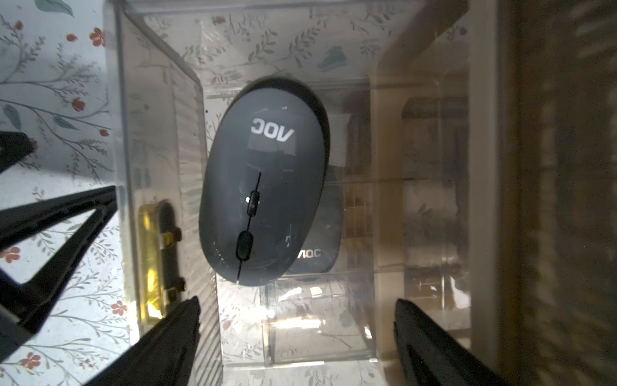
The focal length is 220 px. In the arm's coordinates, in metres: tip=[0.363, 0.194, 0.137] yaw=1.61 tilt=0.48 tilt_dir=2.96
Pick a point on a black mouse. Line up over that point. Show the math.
Black mouse: at (262, 114)
Spot straight below the gripper: (286, 242)
Offset right in the image ≈ -0.019 m
Offset up in the image ≈ 0.086 m
Image right, in the arm's axes = (cos(yaw), sin(yaw)) = (cos(1.61), sin(1.61)) = (-0.039, 0.999)
Image up, in the arm's axes = (-sin(yaw), cos(yaw)) = (-0.999, -0.039)
Move = offset right × image right + offset up × image up = -0.019 × (-0.039, 0.999) + 0.086 × (-0.999, -0.039) = (-0.085, -0.022) m
Target = tip + move = (0.363, 0.194) + (-0.085, -0.022) = (0.278, 0.172) m
Length of the move = √((-0.085)² + (-0.022)²) = 0.088 m
Already lined up (within 0.02 m)? 0.088 ≥ 0.02, so no
